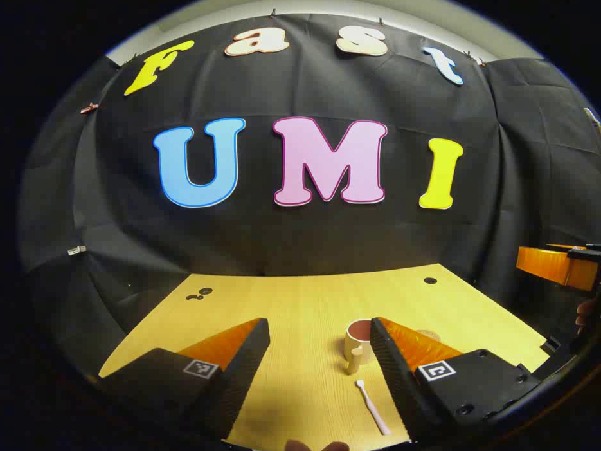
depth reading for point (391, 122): 0.52m
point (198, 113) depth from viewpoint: 0.50m
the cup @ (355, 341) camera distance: 0.30m
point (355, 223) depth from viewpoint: 0.65m
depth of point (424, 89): 0.45m
